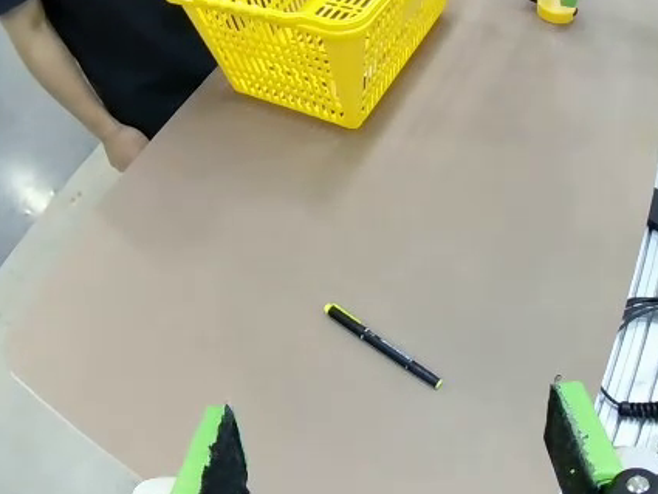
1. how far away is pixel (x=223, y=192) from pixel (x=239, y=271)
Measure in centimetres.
about 11 centimetres
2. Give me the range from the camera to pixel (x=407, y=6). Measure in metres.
about 0.60 metres
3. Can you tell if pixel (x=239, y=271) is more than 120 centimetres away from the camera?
nope
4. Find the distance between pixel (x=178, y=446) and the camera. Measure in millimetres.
about 495 millimetres
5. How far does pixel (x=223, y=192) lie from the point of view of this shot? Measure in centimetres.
about 64 centimetres
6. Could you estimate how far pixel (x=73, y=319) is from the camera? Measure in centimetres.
about 58 centimetres
